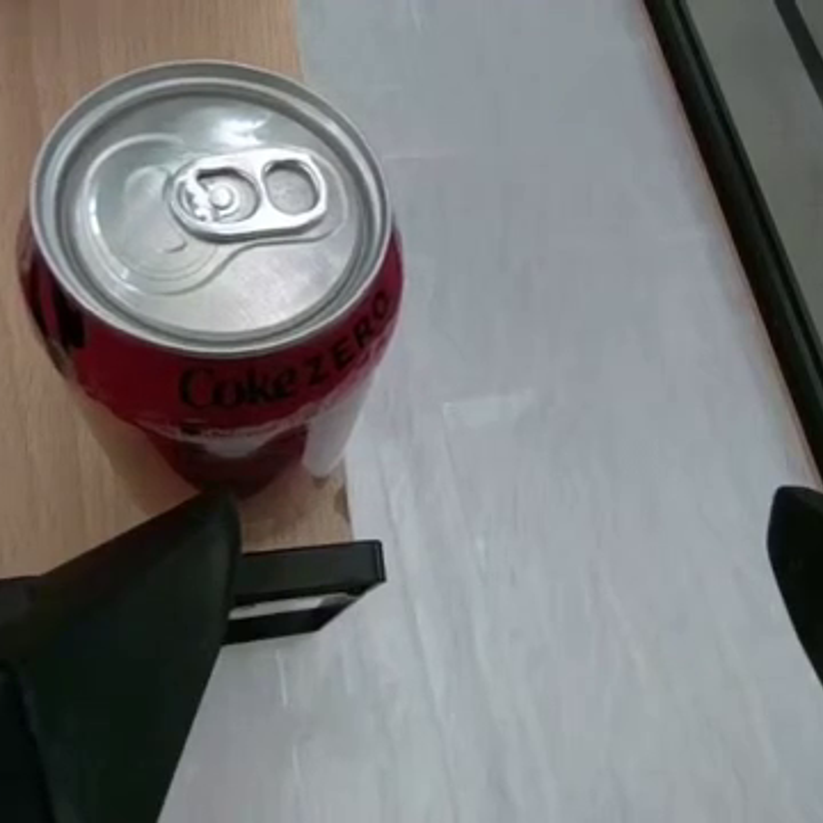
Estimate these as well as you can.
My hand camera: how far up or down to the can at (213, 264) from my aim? up: 3.7 centimetres
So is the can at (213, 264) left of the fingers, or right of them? left
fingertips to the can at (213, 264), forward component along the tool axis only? approx. 1.8 centimetres
